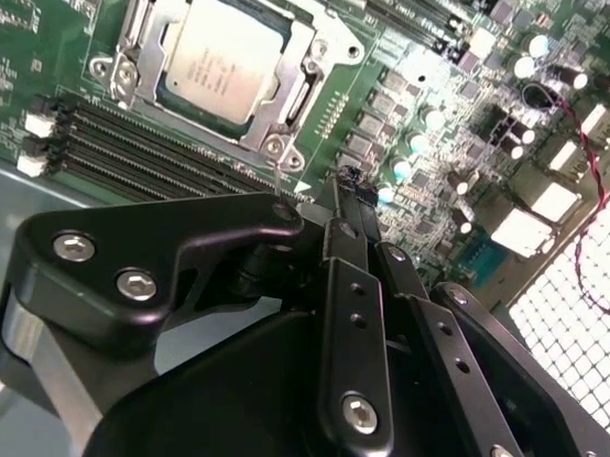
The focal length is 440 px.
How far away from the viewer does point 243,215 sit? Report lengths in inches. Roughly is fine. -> 4 inches
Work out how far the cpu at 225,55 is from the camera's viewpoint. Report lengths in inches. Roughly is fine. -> 7 inches
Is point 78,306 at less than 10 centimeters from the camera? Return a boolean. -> true
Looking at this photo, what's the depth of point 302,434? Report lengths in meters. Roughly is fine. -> 0.06 meters
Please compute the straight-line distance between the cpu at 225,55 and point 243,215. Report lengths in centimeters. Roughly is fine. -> 10 centimeters
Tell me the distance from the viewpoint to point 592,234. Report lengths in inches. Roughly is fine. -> 7 inches
